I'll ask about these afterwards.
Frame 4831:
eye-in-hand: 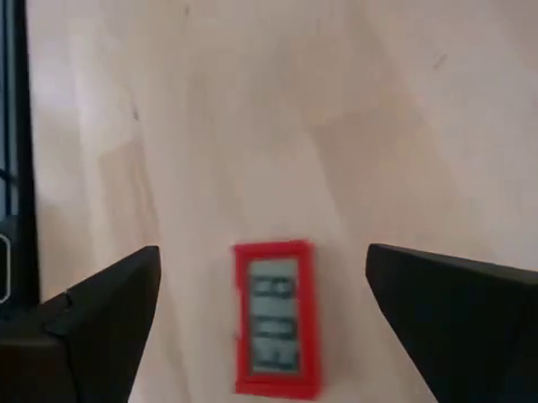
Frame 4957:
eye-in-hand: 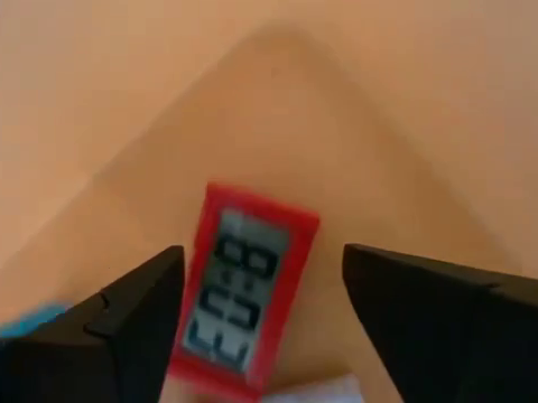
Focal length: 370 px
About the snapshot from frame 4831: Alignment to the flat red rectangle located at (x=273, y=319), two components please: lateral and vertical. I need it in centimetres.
right 0.7 cm; down 4.5 cm
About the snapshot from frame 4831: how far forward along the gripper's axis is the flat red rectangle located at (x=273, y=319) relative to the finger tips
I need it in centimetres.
2.9 cm
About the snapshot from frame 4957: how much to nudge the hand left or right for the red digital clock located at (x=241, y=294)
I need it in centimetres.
left 0.8 cm
